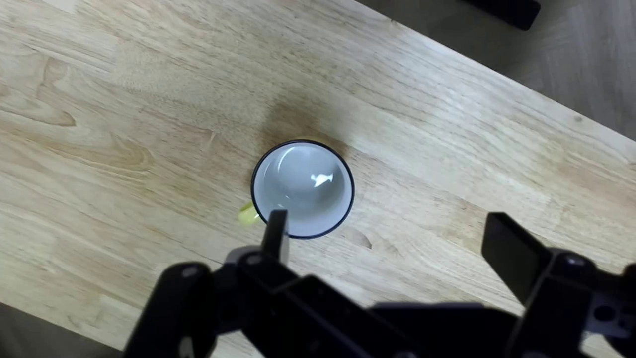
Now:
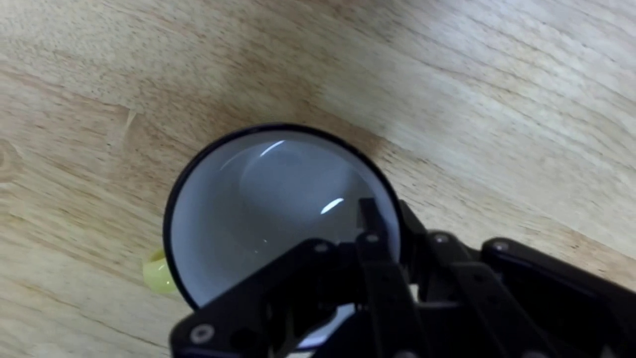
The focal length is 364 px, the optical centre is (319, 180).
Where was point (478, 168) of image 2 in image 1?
[406, 163]
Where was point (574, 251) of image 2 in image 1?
[463, 211]
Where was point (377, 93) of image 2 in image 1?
[348, 122]
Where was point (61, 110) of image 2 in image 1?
[175, 131]
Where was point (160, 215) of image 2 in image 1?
[227, 189]
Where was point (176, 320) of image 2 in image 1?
[235, 250]
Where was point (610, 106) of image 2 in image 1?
[479, 128]
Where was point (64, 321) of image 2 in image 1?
[172, 250]
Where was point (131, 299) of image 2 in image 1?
[210, 237]
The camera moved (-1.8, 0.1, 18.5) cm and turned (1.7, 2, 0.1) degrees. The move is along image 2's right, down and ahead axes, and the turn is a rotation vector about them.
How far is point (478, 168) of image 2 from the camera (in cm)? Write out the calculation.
In image 1: (406, 163)
Lens distortion: small
Corrected for the turn = (406, 163) rotated by (-1.7, -2, -0.1) degrees = (393, 174)
Shift in x = 393 - 478 = -85 px
Pixels from centre = 393 - 319 = 74 px
Depth = (focal length * move right - pixels from centre * move ahead) / shift = (364 * (-1.8) - 74 * 18.5) / (-85) = (-655.2 - 1369) / (-85) = -2024.2 / (-85) = 23.8 cm
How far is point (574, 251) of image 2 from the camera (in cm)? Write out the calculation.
In image 1: (463, 211)
Lens distortion: small
Corrected for the turn = (463, 211) rotated by (-1.7, -2, -0.1) degrees = (449, 221)
Shift in x = 449 - 574 = -125 px
Pixels from centre = 449 - 319 = 130 px
Depth = (focal length * move right - pixels from centre * move ahead) / shift = (364 * (-1.8) - 130 * 18.5) / (-125) = (-655.2 - 2405) / (-125) = -3060.2 / (-125) = 24.5 cm
